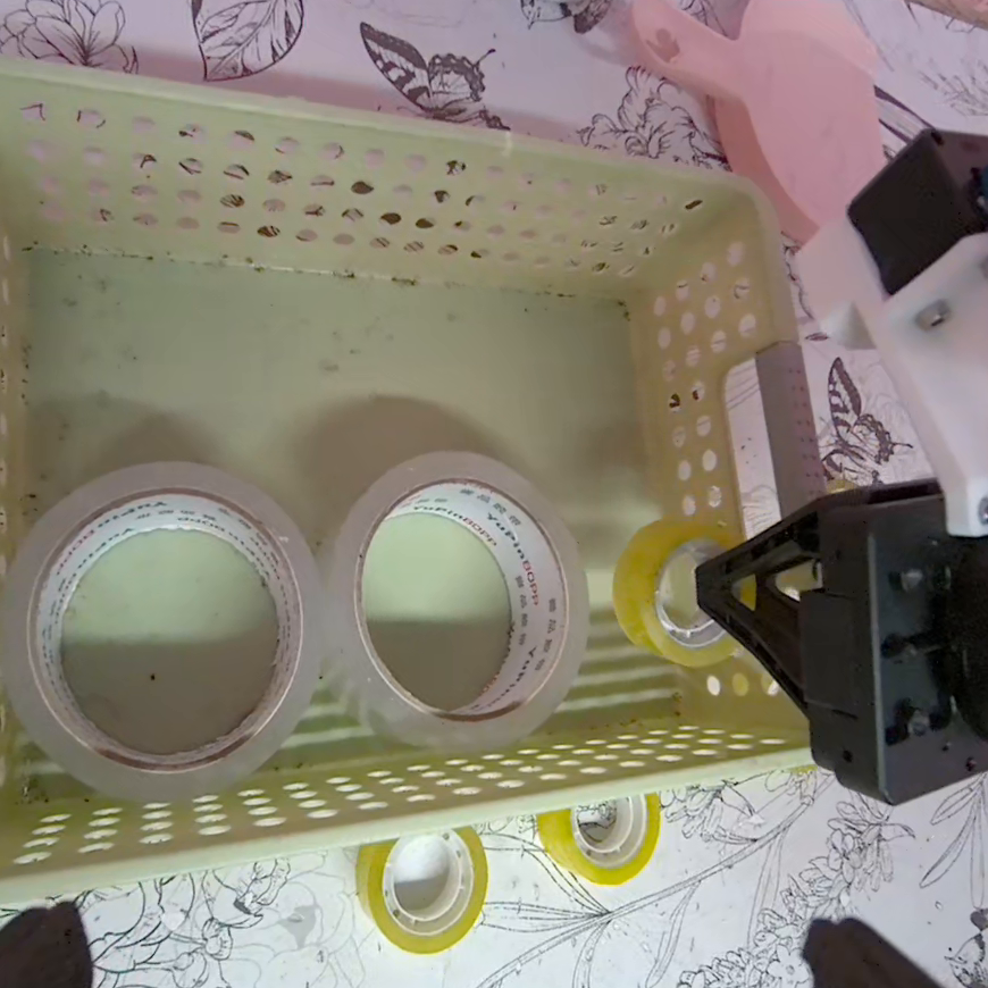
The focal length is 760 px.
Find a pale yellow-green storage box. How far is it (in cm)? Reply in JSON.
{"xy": [295, 293], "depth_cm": 32.0}
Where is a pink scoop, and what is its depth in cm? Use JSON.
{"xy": [788, 80], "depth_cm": 43.9}
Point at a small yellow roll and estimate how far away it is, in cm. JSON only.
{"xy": [599, 852], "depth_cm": 30.7}
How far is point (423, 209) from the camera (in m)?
0.297
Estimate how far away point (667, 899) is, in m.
0.328
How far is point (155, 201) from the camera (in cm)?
27.5
